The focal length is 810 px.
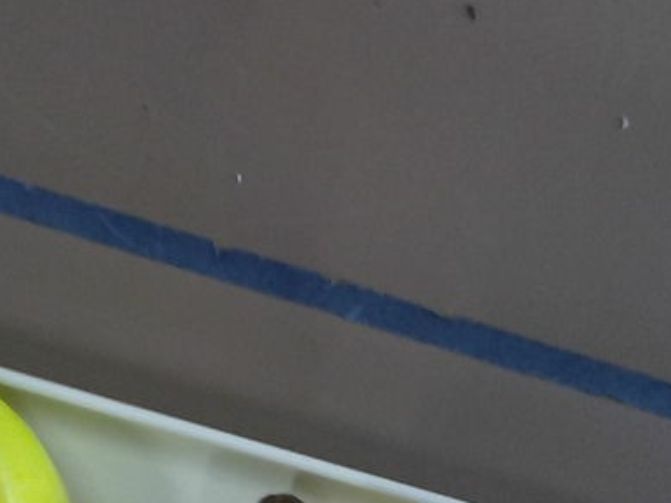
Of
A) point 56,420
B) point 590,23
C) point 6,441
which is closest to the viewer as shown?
point 6,441

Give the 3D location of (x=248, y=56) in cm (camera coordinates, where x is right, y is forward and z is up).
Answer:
(-2.4, 22.4, 5.4)

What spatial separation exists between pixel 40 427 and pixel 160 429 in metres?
0.03

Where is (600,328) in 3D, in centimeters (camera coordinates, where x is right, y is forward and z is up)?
(7.5, 23.2, -2.2)

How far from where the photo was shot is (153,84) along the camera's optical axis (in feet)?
0.72

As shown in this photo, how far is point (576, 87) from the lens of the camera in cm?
23.4

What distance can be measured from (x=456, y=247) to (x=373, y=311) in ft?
0.10

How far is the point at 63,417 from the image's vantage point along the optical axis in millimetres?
212

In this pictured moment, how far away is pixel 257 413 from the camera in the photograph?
220mm

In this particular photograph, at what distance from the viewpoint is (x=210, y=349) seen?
21.9 cm

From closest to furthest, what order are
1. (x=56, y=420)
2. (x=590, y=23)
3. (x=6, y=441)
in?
(x=6, y=441)
(x=56, y=420)
(x=590, y=23)

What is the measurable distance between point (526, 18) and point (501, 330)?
0.09 m

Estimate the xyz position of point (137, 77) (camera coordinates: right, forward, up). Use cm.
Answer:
(-5.5, 22.0, 4.8)

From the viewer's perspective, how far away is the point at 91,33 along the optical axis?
219mm

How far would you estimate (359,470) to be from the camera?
0.22 m

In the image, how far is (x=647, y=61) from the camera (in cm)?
23.7

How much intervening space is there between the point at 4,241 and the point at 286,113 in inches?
3.34

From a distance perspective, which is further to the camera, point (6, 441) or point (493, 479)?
point (493, 479)

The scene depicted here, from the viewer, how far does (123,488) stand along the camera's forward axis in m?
0.21

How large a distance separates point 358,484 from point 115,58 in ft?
0.44

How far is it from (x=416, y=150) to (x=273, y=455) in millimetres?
93

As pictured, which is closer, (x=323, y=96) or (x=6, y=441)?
(x=6, y=441)
